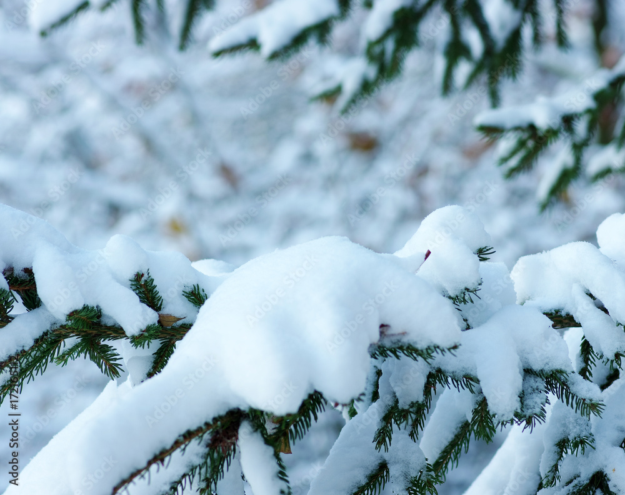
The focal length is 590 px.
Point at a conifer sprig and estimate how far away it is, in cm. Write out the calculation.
Location: (147, 290)
Endpoints: (135, 273), (160, 311)
Size in the image = √((160 − 135)² + (311 − 273)²) = 45 px
Real size ≈ 4.5 cm
Distance = focal length × real size ÷ size in the image = 590 × 4.5 ÷ 45 = 59.0 cm
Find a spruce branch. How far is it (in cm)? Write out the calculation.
Location: (565, 392)
Endpoints: (525, 368), (599, 415)
Size in the image = √((599 − 525)² + (415 − 368)²) = 88 px
Real size ≈ 8.3 cm
Distance = focal length × real size ÷ size in the image = 590 × 8.3 ÷ 88 = 55.6 cm
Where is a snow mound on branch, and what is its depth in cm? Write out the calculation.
Location: (314, 320)
Endpoints: (174, 357), (439, 295)
Size in the image = √((439 − 174)² + (357 − 295)²) = 272 px
Real size ≈ 22.5 cm
Distance = focal length × real size ÷ size in the image = 590 × 22.5 ÷ 272 = 48.8 cm
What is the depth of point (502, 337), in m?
0.552
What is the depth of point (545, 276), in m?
0.657
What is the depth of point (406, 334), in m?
0.499
